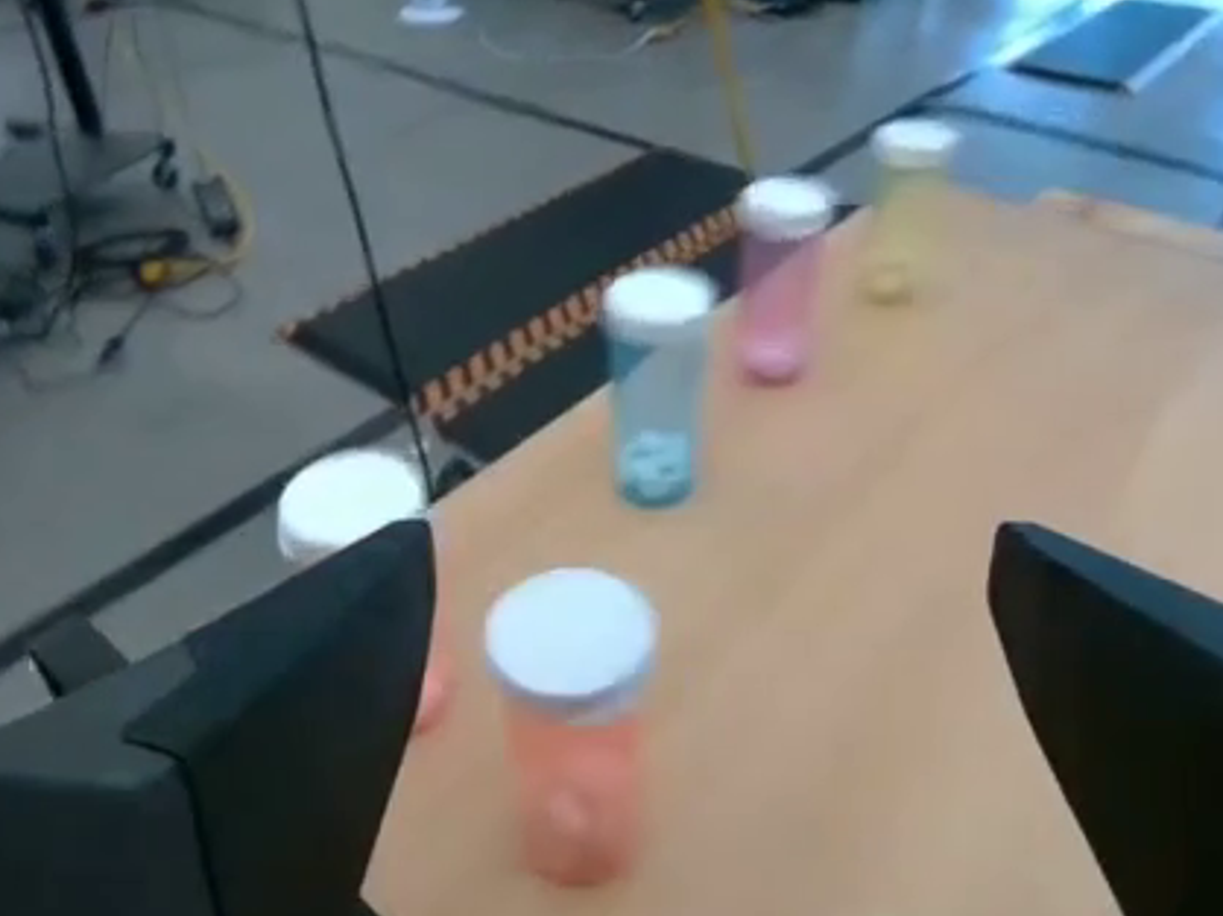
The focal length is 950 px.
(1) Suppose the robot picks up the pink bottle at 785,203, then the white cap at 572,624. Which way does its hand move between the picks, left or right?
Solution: left
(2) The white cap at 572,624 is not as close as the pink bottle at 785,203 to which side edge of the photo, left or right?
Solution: right
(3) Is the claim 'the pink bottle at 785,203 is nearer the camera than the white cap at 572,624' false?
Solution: yes
